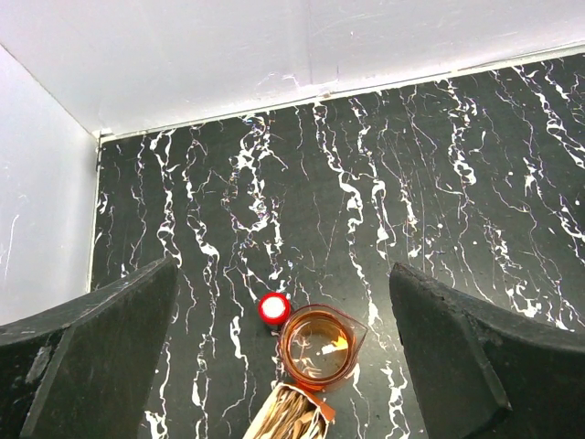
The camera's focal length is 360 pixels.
What's the range from the camera to the spot at pixel 120,40? -> 19.2 inches
How long would a straight line from the spot at pixel 91,78 to the spot at pixel 487,175 be? -> 23.7 inches
Identify the one closer to the camera: the spot at pixel 165,321 or the spot at pixel 91,78. -> The spot at pixel 165,321
Along the viewing direction, how far away is the spot at pixel 487,175? -> 20.3 inches
For this image, determine the depth of the spot at pixel 262,397. -> 17.0 inches
What's the spatial distance between the spot at pixel 131,417 and the spot at pixel 165,321? -> 1.4 inches
From the viewpoint of this shot, is the spot at pixel 237,292 under 30 inches away? Return a boolean. -> True
Let me know whether the spot at pixel 131,417 is farther from the camera than 9 inches. Return a boolean. -> False
